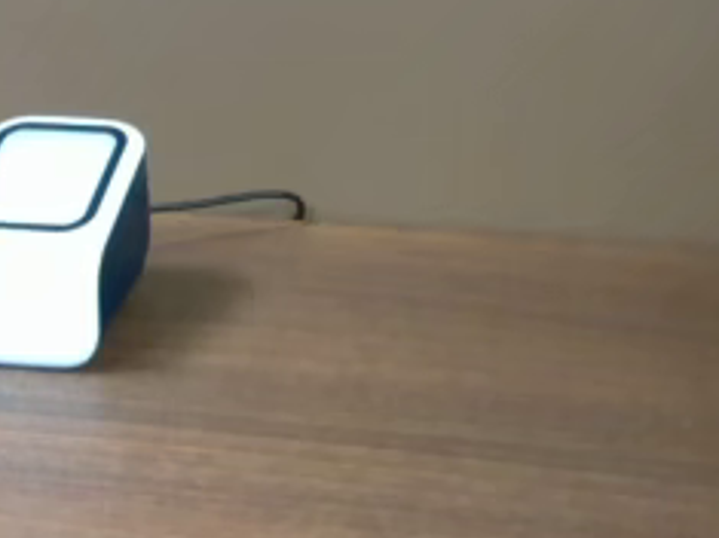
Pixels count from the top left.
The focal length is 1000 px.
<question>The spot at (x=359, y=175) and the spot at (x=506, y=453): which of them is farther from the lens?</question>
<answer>The spot at (x=359, y=175)</answer>
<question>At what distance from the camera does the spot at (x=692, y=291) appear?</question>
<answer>Approximately 22.0 inches</answer>
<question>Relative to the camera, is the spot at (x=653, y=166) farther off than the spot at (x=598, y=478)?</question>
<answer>Yes</answer>
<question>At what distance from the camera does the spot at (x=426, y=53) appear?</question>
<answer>Approximately 23.1 inches</answer>
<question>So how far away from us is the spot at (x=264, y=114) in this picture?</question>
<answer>Approximately 24.4 inches</answer>
